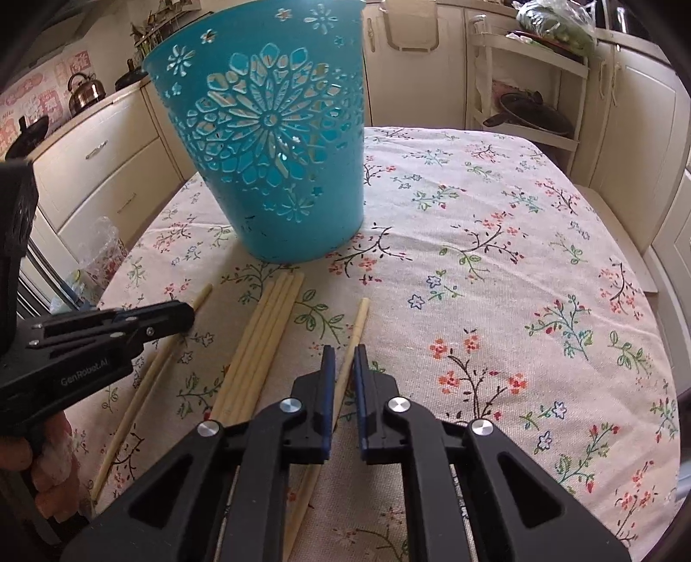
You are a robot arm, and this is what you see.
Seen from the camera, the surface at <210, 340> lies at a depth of 14.8cm.
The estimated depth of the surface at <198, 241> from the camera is 21.5cm.
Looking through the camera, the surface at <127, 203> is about 91.7cm away.
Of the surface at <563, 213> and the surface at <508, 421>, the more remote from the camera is the surface at <563, 213>.
